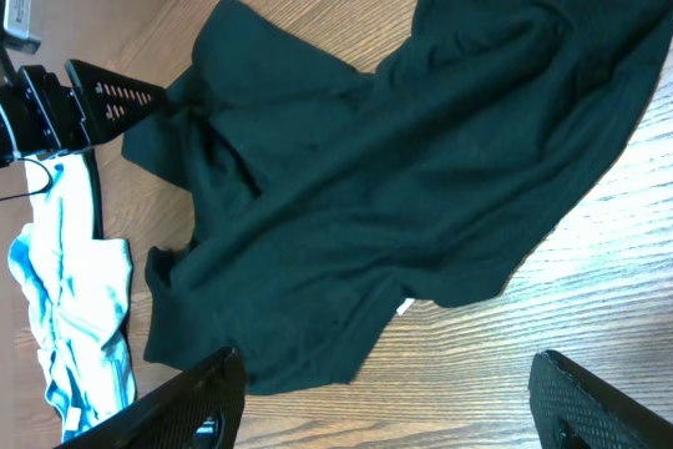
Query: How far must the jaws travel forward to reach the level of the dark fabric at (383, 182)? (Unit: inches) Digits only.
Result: 9.4
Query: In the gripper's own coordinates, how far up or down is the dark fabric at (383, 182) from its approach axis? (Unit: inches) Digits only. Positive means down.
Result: 1.4
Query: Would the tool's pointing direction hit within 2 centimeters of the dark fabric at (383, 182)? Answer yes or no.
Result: no
